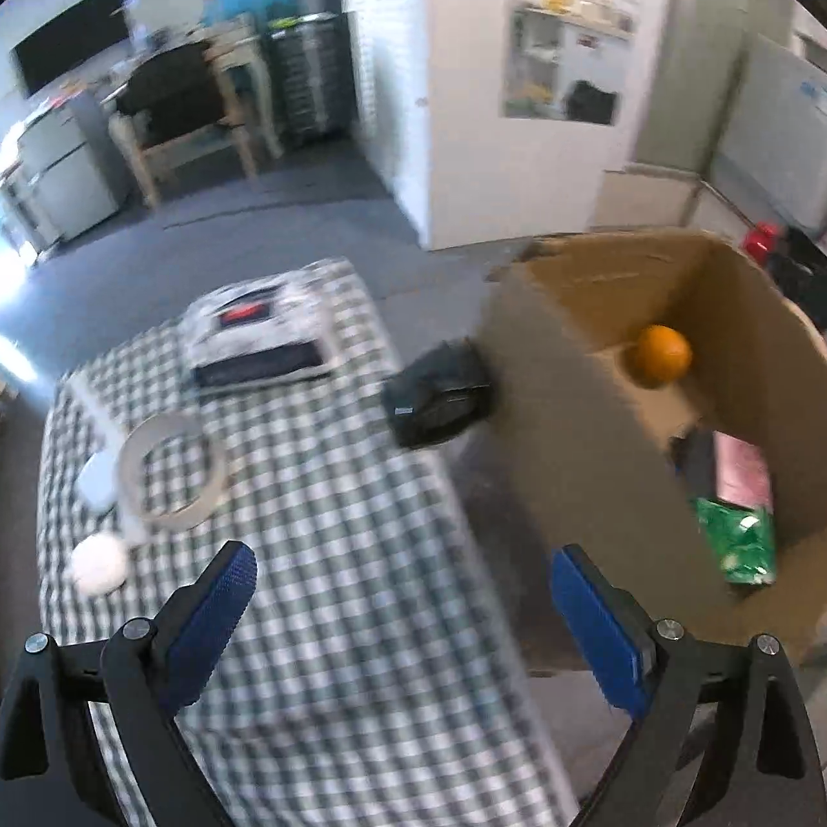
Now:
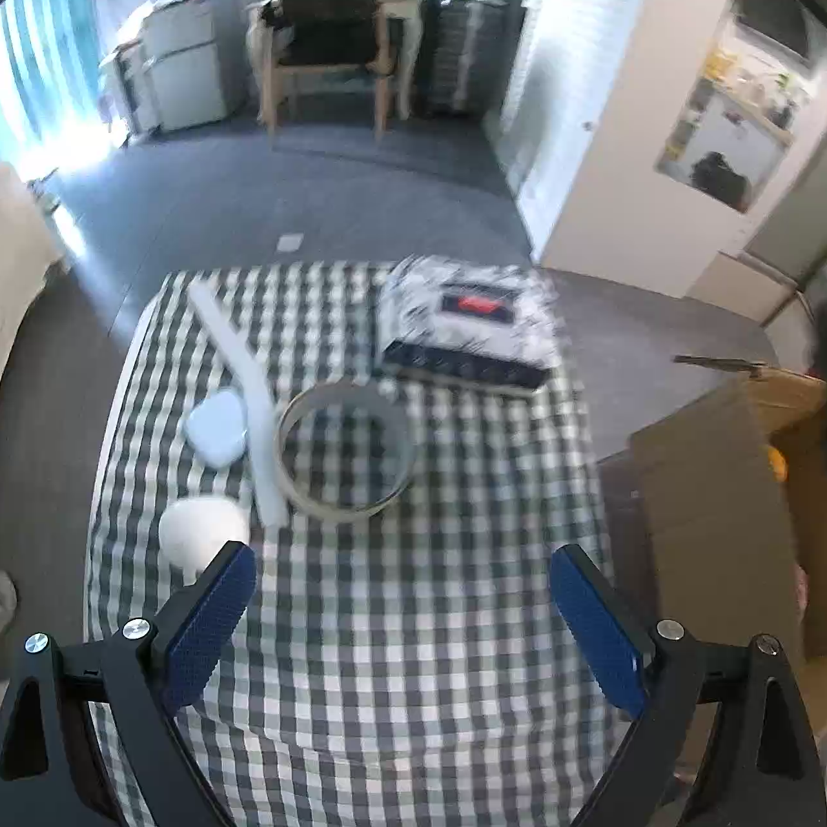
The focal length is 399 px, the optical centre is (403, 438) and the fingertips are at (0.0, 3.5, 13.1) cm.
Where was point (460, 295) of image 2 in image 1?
[230, 310]
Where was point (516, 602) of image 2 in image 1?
[346, 564]
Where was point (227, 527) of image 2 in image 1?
[110, 555]
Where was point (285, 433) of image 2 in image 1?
[130, 470]
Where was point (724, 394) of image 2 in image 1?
[510, 288]
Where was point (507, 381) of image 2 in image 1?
[294, 366]
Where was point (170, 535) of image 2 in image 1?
[75, 571]
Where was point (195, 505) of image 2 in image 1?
[86, 544]
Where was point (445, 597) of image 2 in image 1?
[274, 573]
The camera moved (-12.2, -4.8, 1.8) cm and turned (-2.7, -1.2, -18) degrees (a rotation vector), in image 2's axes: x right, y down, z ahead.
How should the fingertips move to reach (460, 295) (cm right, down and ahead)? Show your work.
Same point in image 1: (230, 310)
Lens distortion: too large to triangulate
Estimated depth ≈ 24.5 cm
Right of the camera ≈ 3.7 cm
Down from the camera ≈ -9.2 cm
Offset = (right, down, depth) - fingertips = (3.7, -9.2, 24.5) - (0.0, 3.5, 13.1) = (3.7, -12.7, 11.4) cm
Between the fingers? no
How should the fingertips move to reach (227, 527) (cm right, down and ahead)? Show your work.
Same point in image 1: (110, 555)
Lens distortion: too large to triangulate
Estimated depth ≈ 21.1 cm
Right of the camera ≈ -10.2 cm
Down from the camera ≈ 5.2 cm
Offset = (right, down, depth) - fingertips = (-10.2, 5.2, 21.1) - (0.0, 3.5, 13.1) = (-10.2, 1.7, 8.0) cm
Between the fingers? no
